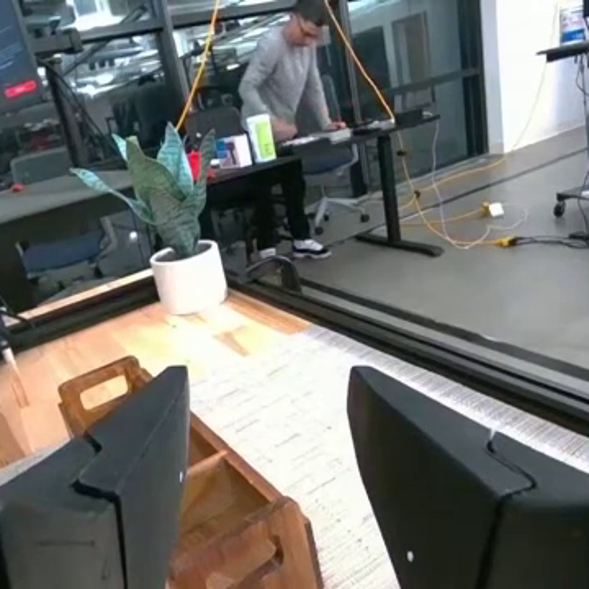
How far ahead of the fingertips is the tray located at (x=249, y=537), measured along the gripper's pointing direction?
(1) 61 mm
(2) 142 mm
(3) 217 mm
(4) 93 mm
4

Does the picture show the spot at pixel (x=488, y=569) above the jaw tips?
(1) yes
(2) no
2

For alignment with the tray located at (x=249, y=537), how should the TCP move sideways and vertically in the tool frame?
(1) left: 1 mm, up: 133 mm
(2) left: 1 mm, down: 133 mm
2

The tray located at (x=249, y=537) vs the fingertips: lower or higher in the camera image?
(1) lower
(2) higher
1

